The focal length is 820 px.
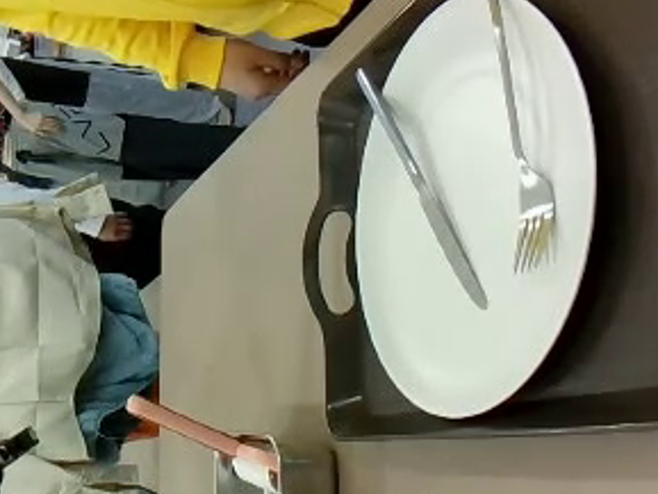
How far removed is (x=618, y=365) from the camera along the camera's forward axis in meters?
0.392

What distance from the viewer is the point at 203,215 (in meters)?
1.114

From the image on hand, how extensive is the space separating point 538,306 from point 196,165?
3.051 meters

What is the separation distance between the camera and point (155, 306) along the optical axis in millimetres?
1955

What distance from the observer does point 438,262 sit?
540mm

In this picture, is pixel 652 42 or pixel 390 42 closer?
pixel 652 42

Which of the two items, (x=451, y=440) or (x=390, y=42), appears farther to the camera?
(x=390, y=42)

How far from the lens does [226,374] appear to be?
0.981m

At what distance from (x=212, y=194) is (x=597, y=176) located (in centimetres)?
73.4

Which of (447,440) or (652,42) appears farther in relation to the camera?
(447,440)

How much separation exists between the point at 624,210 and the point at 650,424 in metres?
0.110

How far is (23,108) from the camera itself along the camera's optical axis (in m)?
3.062

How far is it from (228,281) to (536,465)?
23.64 inches

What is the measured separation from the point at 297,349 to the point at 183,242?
475 millimetres

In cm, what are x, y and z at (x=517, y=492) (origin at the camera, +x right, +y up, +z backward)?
(11.4, -14.1, -46.2)

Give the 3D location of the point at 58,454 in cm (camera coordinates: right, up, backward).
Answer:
(-55.9, -43.2, -161.5)

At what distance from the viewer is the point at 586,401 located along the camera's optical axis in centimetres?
40.5

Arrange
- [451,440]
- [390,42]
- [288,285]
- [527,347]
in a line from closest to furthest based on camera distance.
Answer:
[527,347]
[451,440]
[390,42]
[288,285]

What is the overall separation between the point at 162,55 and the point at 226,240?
242 mm

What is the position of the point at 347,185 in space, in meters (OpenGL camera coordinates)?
(0.015, 0.049, -0.663)

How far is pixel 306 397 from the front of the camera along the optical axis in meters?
0.755

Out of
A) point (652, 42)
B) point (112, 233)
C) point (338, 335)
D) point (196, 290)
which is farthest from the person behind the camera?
point (112, 233)

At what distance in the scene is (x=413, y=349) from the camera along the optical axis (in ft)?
1.782
